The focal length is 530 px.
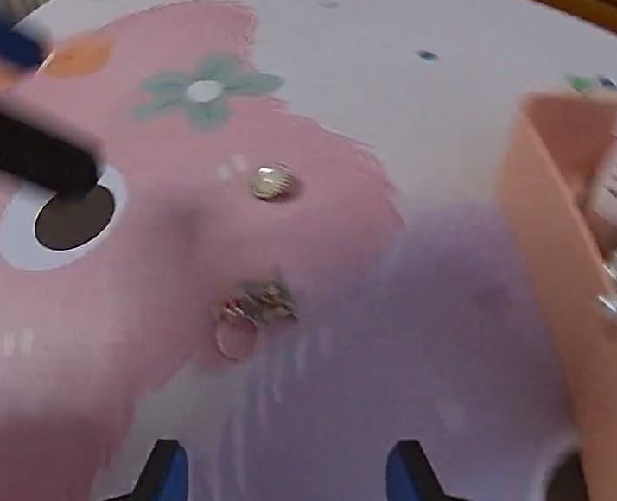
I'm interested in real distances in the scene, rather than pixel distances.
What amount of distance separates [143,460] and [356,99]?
207mm

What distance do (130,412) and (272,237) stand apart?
0.091 metres

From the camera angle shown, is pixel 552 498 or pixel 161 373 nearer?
pixel 552 498

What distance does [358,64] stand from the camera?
0.300 meters

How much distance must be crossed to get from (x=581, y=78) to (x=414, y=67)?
115mm

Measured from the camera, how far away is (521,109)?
20.0 cm

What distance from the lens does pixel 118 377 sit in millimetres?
181

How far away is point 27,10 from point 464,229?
1473 mm

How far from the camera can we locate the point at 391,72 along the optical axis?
11.57 inches

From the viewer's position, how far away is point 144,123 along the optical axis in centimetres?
27.0

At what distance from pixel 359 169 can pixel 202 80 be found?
4.55 inches

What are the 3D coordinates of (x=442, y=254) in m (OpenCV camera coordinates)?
(0.055, 0.001, 0.212)

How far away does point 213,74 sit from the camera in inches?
11.66

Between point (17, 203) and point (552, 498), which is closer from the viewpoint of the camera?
point (552, 498)

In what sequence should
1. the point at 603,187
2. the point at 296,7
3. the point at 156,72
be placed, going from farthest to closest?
the point at 296,7, the point at 156,72, the point at 603,187

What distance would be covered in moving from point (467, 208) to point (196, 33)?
21.8 centimetres

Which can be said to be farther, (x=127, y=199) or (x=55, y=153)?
(x=127, y=199)

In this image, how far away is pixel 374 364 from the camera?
182mm

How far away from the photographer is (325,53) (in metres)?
0.308

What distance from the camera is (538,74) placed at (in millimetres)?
299

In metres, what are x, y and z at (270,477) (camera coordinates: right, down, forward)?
(-0.012, 0.072, 0.158)

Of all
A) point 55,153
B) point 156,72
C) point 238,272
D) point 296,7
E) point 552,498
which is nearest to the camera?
point 55,153

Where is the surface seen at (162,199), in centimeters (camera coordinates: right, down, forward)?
(-6.6, -2.4, 23.4)
